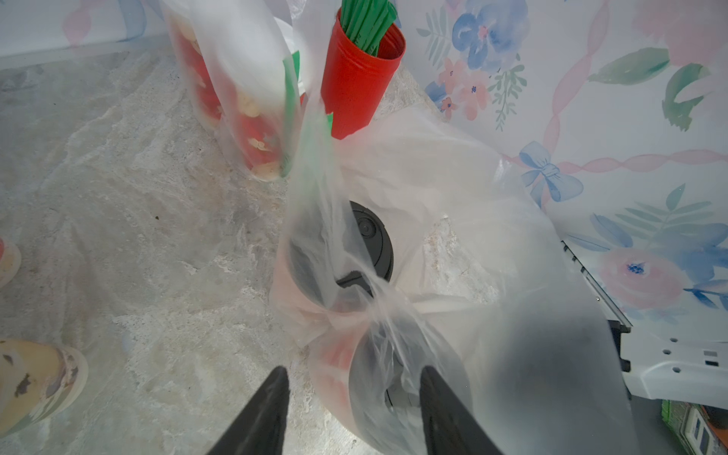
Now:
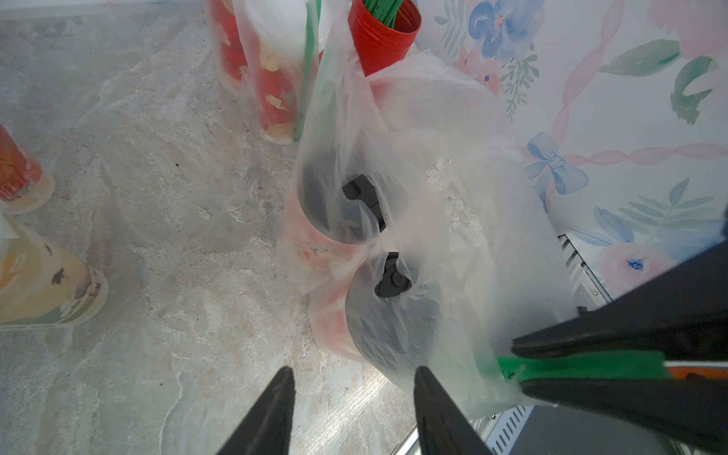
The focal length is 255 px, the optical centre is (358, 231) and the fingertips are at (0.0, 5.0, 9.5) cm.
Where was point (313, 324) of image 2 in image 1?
[314, 377]
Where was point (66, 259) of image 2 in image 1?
[32, 358]
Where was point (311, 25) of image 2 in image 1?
[290, 78]
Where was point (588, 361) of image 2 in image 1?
out of view
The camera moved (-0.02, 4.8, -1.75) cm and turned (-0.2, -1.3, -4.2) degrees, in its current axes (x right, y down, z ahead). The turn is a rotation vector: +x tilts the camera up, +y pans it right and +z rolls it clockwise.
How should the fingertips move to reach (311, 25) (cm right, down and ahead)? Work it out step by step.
Same point in image 1: (290, 78)
Lens distortion: small, but non-square pixels can throw off triangulation
Depth ≈ 21.1 cm
Right of the camera ≈ -3.9 cm
Down from the camera ≈ -16.0 cm
From the fingertips = (right, down, depth) - fingertips = (-3.9, -16.0, 21.1) - (0.0, 5.0, 9.5) = (-3.9, -21.0, 11.6) cm
Between the fingers? no
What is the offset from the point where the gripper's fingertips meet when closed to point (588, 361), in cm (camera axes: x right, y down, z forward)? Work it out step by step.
Same point in image 1: out of view, so can't triangulate
Depth ≈ 9.6 cm
Right of the camera ≈ 8.7 cm
Down from the camera ≈ 4.6 cm
From the fingertips = (right, down, depth) - fingertips = (8.7, 4.6, 9.6) - (0.0, 5.0, 9.5) = (8.7, -0.4, 0.1) cm
Between the fingers? no
